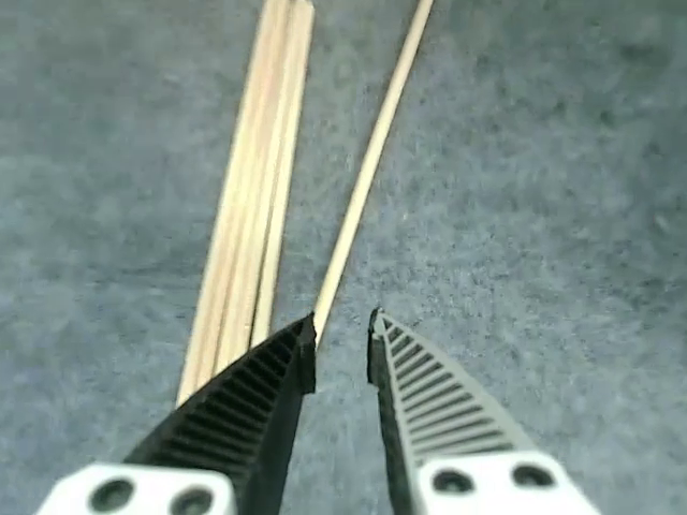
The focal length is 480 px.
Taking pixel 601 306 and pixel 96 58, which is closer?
pixel 601 306

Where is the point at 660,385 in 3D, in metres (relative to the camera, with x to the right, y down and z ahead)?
(0.109, 0.044, 0.166)

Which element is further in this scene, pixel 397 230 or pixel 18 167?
pixel 18 167

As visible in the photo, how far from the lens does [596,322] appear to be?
6.81 inches

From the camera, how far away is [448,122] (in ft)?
0.638

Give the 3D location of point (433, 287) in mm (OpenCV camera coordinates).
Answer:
(34, 11, 183)

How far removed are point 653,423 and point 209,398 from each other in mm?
151

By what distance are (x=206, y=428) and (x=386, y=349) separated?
44 millimetres

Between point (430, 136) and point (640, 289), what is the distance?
9.5cm

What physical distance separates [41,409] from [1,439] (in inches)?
0.82

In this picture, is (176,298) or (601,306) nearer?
(601,306)

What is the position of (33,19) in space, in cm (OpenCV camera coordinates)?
(-14.9, -11.4, 23.2)

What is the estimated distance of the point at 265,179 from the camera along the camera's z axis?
199mm

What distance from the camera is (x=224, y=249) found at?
19.6 cm

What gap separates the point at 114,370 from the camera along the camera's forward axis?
0.634 ft

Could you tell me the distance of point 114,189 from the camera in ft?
0.683

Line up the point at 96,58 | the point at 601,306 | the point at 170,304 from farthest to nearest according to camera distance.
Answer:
the point at 96,58 > the point at 170,304 > the point at 601,306

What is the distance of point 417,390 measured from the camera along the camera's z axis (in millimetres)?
98

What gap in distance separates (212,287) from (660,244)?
0.169 meters

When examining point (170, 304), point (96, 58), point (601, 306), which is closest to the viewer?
point (601, 306)

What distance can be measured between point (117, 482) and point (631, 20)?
0.755ft

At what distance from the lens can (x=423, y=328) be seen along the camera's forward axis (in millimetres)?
180

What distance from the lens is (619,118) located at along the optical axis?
186 millimetres
